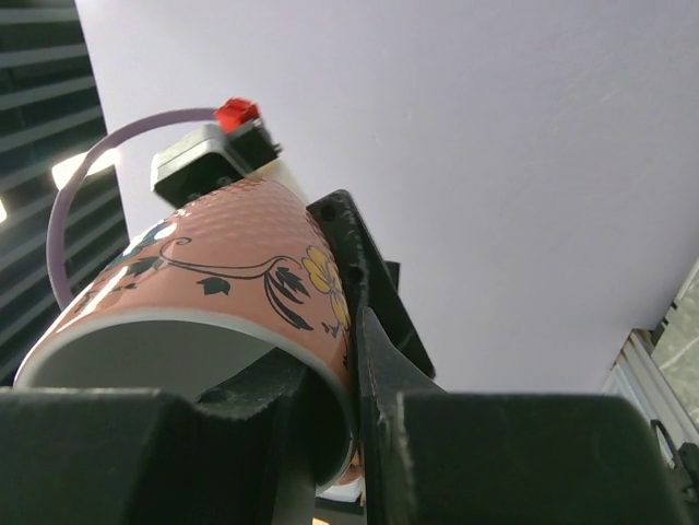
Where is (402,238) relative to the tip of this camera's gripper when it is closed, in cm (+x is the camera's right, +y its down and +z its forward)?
(7.5, -5.1, 51.8)

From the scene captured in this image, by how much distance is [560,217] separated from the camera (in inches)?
24.15

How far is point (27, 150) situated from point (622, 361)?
2.62m

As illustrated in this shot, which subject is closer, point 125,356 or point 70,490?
point 70,490

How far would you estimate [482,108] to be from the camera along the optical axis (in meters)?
0.56

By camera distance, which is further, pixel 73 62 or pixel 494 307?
pixel 73 62

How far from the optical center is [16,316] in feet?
7.08

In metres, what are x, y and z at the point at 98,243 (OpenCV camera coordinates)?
(-1.655, -0.105, 2.721)

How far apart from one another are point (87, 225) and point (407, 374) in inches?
118.70

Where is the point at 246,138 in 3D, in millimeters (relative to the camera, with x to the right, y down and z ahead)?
(-55, -60, 212)

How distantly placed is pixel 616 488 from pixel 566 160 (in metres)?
0.62

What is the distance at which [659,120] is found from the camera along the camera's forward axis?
0.53m

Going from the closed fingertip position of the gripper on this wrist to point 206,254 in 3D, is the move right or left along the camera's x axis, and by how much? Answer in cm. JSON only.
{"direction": "left", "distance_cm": 3.3}

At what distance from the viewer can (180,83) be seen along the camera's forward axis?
599 mm

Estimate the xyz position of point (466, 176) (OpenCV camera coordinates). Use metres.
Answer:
(0.153, -0.117, 0.604)

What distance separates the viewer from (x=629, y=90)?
519mm

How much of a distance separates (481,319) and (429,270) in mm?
130

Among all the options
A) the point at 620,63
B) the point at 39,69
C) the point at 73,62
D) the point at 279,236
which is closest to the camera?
the point at 279,236

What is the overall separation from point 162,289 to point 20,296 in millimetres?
2666

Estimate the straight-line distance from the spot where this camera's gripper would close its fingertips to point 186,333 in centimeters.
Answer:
5.3

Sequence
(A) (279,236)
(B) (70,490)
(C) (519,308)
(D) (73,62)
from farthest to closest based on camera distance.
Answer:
(D) (73,62), (C) (519,308), (A) (279,236), (B) (70,490)

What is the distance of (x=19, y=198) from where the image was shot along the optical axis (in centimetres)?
210.8

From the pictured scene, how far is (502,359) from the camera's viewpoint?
763 mm

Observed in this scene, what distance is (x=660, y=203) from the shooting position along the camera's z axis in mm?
582

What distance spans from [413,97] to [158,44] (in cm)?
35.3

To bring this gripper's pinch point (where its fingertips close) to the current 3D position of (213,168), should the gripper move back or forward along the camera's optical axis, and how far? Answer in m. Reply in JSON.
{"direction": "forward", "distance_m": 0.062}
